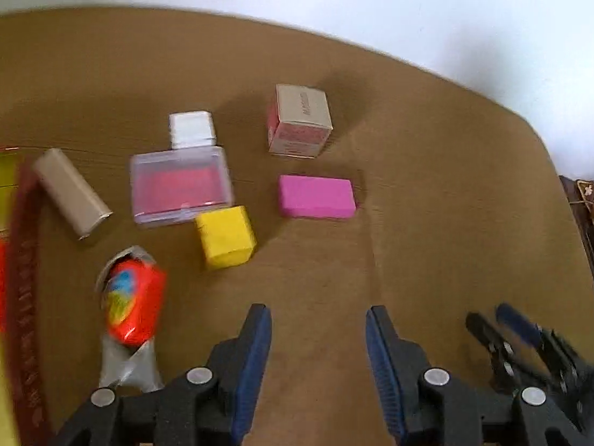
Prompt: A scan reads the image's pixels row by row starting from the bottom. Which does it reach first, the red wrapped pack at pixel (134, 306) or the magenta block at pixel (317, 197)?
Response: the red wrapped pack

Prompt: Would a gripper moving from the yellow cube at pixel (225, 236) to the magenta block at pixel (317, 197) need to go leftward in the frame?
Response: no

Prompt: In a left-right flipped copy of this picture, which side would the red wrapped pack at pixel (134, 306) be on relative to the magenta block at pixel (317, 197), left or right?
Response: right

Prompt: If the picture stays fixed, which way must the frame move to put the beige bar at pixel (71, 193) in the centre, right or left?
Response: left

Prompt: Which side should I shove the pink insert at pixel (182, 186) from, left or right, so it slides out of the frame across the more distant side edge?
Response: left

